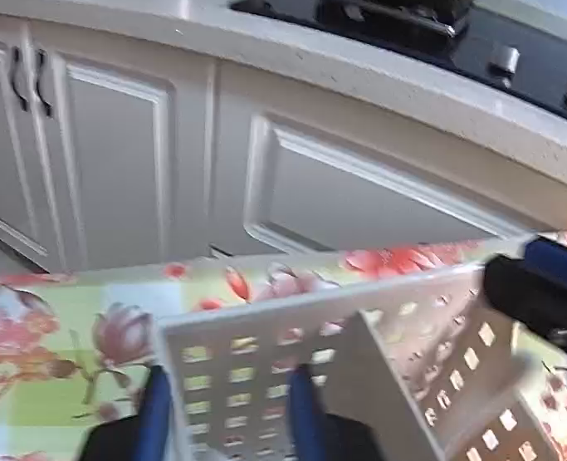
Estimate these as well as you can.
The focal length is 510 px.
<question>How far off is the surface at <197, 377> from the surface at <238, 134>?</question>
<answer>I get 52.7 cm.</answer>
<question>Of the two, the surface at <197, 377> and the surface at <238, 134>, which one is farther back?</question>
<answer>The more distant is the surface at <238, 134>.</answer>
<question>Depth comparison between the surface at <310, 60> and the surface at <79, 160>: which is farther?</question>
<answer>It's the surface at <79, 160>.</answer>
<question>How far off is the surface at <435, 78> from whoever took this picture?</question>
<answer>It's 51.8 cm away.</answer>
